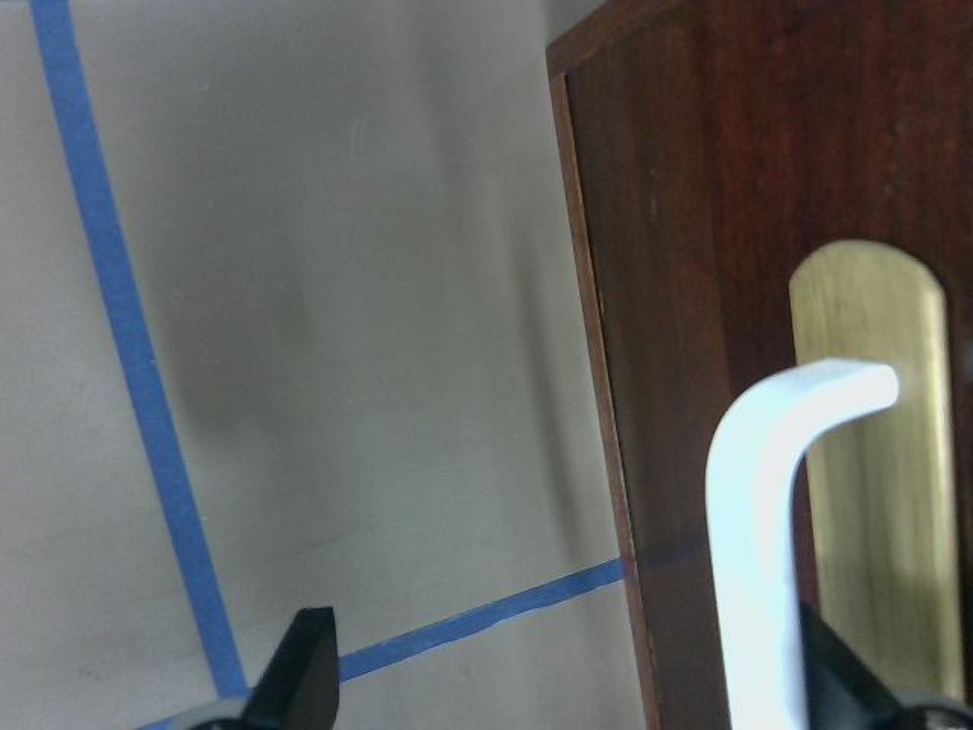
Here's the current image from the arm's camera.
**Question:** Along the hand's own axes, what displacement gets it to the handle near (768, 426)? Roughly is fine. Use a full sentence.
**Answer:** I can touch the handle with my fingertips by moving 0.04 metres to the right, 0.05 metres up and 0.02 metres back.

